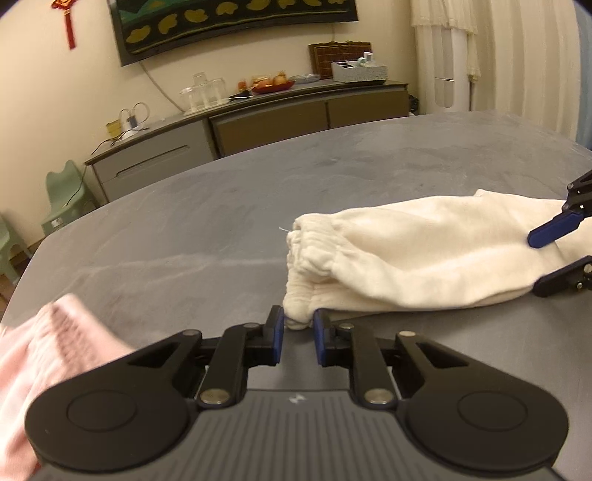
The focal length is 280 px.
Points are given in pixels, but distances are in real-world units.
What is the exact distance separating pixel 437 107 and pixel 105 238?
1913 millimetres

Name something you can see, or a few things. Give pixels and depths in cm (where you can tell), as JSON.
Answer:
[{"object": "pink knitted garment", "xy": [48, 355]}, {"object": "sideboard", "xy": [258, 118], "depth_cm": 116.7}, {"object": "cream garment", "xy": [425, 252], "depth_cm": 16.6}, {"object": "grey table", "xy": [207, 207], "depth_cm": 30.5}]

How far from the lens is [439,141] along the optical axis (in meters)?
0.382

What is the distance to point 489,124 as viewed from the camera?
18.51 inches

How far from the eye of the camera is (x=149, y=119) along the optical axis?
125.6 cm

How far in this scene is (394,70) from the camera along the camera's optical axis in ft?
5.111

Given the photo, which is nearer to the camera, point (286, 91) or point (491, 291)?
point (491, 291)

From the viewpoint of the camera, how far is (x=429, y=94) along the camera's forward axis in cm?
146.7

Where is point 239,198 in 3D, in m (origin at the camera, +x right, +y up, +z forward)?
(-0.068, 0.062, 0.310)

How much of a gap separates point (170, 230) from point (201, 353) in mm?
230

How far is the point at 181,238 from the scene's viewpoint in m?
0.263

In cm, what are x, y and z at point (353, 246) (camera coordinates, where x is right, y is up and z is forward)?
(3.2, 0.3, 16.0)

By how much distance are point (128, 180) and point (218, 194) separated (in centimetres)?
112.2

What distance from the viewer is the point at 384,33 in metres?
1.364

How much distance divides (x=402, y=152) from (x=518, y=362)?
319mm

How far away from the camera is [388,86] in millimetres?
1271

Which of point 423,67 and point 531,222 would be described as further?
point 423,67

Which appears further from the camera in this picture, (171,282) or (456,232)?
(171,282)
